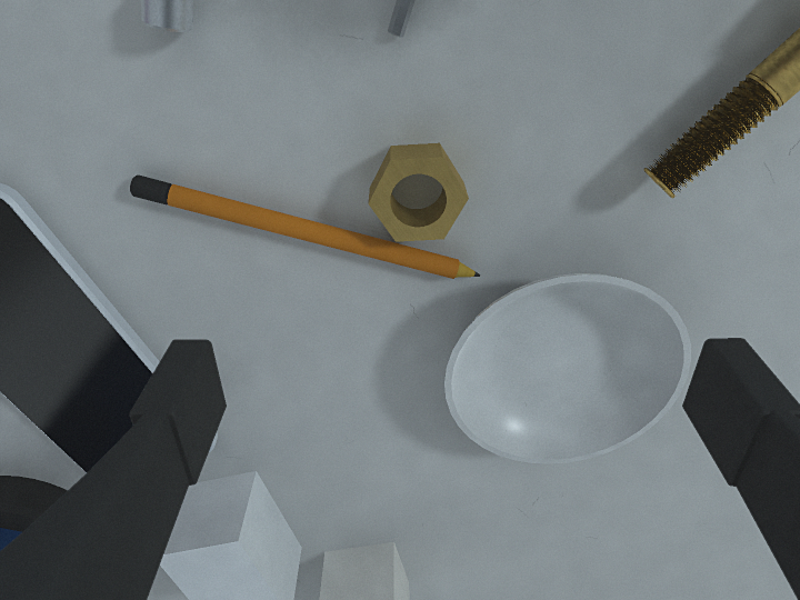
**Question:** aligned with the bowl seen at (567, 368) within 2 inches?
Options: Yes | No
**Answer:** No

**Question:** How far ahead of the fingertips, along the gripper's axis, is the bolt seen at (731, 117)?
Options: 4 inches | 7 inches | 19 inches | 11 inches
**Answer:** 4 inches

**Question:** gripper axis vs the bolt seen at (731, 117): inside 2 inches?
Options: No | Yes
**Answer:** No

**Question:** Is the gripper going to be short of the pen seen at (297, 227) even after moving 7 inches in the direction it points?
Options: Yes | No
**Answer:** No

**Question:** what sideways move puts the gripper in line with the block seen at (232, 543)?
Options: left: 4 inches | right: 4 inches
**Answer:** left: 4 inches

